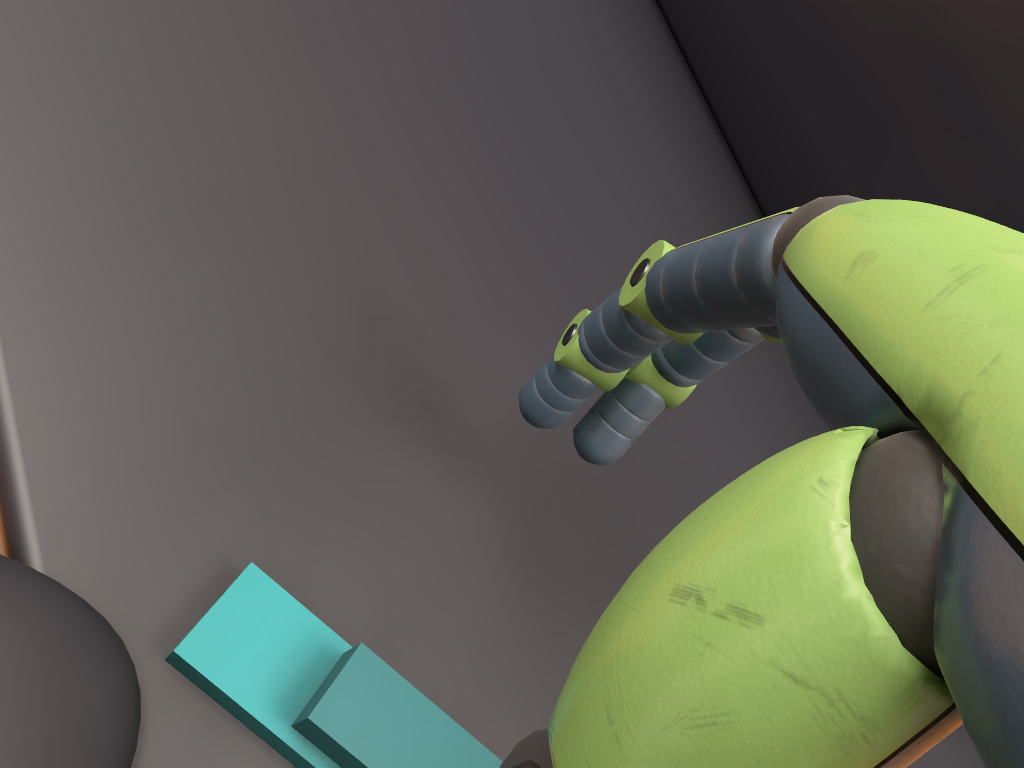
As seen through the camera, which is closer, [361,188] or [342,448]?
[342,448]

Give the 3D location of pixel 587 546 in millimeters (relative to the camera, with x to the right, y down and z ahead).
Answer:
(23, 49, 275)

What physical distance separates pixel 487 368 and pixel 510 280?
0.04 metres

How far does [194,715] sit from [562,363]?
113 mm

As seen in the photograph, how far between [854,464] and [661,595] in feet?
0.07

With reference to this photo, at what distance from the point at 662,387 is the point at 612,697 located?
0.13 meters

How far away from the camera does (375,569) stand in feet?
0.78

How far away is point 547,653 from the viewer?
0.25m

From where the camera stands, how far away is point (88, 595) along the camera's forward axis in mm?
199

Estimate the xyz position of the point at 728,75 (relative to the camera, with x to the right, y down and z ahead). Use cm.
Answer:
(9.8, -14.0, 41.2)

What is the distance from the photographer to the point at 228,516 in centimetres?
22.3

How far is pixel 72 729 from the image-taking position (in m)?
0.18

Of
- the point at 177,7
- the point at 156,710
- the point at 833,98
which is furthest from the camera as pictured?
the point at 833,98

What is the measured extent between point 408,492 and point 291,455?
0.112 feet

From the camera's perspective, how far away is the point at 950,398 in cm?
7.7

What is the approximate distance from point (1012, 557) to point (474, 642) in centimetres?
19.2

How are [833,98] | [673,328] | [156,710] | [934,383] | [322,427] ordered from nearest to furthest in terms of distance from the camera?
[934,383], [673,328], [156,710], [322,427], [833,98]

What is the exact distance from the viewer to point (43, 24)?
0.26 m

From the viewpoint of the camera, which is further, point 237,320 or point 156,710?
point 237,320

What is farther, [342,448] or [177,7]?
[177,7]

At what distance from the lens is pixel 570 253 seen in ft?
1.09

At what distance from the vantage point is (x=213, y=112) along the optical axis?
27.6cm

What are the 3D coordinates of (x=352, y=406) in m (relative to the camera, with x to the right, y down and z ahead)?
(-0.045, 0.006, 0.255)
